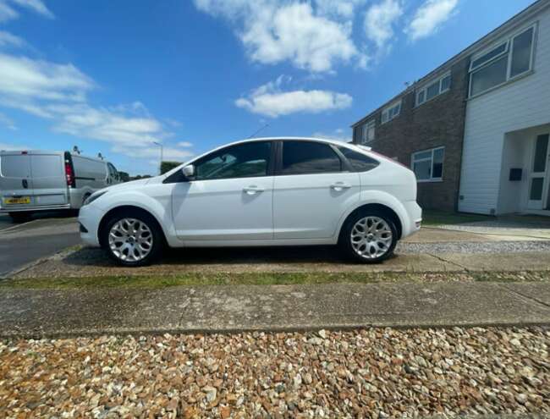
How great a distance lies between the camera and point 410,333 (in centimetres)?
183

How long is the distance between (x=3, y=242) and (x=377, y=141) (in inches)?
644

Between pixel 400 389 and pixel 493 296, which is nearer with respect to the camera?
pixel 400 389

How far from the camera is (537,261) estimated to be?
10.7ft

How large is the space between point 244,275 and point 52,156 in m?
8.33

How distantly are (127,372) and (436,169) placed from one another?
11740 millimetres

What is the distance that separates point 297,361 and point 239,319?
23.4 inches

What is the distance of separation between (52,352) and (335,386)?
1.88m

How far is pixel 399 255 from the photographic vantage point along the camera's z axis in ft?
11.9

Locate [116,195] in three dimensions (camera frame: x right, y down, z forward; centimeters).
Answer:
(-202, -17, 311)

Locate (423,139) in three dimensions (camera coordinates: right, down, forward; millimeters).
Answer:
(6465, -3058, 10656)

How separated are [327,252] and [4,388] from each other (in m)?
3.34

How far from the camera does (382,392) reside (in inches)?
53.7

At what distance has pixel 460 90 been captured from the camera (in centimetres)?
877

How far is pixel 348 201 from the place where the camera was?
3.09 meters

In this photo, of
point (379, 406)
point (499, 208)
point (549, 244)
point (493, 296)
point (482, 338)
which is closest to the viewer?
point (379, 406)

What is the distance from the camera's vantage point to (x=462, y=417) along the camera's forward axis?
1.22m

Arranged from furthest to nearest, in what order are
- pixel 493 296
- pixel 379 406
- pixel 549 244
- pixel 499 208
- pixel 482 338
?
1. pixel 499 208
2. pixel 549 244
3. pixel 493 296
4. pixel 482 338
5. pixel 379 406

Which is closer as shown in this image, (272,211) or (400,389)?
(400,389)

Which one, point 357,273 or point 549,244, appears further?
point 549,244

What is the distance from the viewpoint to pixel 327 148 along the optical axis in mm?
3236

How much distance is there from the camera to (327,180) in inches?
122

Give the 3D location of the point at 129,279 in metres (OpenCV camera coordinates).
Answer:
(-1.64, 0.80, 2.77)
